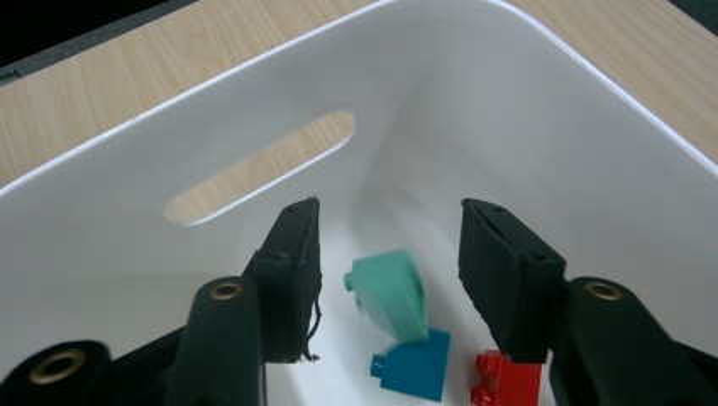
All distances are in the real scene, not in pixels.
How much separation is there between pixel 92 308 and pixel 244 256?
74mm

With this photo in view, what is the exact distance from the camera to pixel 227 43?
31.2 cm

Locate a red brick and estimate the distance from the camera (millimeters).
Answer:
[505, 376], 170 millimeters

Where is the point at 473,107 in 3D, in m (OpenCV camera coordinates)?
(0.045, -0.037, 0.143)

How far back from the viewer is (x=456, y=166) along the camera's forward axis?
183mm

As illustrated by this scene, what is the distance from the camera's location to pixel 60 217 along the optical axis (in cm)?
10.9

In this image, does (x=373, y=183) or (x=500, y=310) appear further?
(x=373, y=183)

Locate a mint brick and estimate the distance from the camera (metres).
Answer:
[390,295], 0.171 metres

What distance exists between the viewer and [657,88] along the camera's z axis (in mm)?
268

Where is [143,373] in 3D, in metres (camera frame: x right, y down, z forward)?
(-0.035, 0.028, 0.060)

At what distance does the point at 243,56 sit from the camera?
0.305 m

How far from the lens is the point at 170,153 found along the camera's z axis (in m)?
0.115

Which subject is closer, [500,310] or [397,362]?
[500,310]

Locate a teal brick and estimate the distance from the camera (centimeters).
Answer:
(415,361), 17.6 centimeters

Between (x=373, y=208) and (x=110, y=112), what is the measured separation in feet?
0.751

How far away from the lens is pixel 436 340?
179 mm

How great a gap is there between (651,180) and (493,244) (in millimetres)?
55

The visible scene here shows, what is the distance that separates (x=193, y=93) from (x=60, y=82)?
298 mm

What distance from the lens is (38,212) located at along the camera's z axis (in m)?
0.103

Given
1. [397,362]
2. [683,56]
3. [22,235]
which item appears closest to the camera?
[22,235]
